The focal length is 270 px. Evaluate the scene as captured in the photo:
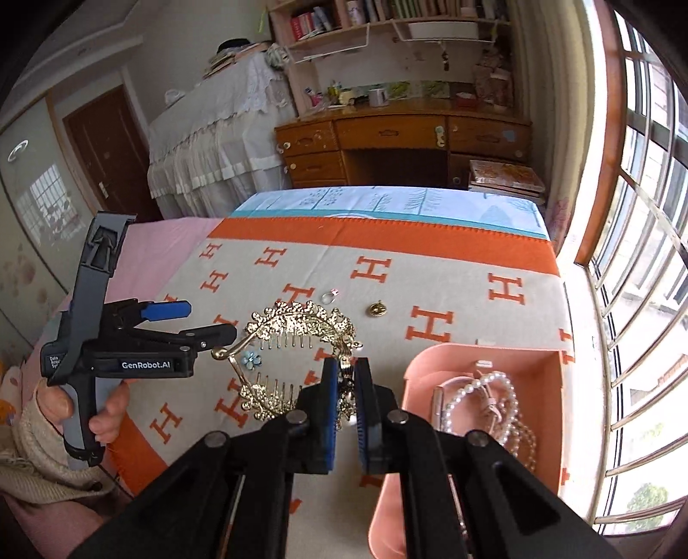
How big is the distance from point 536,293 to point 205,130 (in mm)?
1808

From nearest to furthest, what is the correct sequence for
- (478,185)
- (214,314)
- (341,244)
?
(214,314), (341,244), (478,185)

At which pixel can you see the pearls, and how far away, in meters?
(494, 400), 0.179 meters

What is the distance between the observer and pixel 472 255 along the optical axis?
1.057 feet

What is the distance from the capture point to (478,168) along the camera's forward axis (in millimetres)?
723

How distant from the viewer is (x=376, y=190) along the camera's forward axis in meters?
0.503

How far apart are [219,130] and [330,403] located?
1.671m

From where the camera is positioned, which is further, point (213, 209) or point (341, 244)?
point (213, 209)

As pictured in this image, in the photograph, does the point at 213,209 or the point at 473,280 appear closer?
the point at 473,280

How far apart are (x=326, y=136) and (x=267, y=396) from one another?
1.233 m

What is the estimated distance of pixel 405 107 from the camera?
91.6 cm

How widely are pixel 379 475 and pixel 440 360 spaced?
0.112m

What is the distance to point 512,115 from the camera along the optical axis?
70.1cm

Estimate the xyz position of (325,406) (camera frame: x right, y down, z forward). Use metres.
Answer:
(-0.007, 0.038, 0.086)

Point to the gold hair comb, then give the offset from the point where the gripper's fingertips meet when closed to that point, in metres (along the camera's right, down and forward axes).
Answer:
(296, 331), offset (-0.029, -0.016, 0.024)

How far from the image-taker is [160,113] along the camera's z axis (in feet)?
4.702

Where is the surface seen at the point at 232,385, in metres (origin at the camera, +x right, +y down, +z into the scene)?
(-0.127, 0.101, 0.267)

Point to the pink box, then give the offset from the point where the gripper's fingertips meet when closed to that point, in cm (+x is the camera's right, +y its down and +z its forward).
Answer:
(481, 357), offset (11.2, 1.5, 6.5)

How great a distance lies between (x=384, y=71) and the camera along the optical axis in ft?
3.593

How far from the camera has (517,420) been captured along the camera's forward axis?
0.554ft
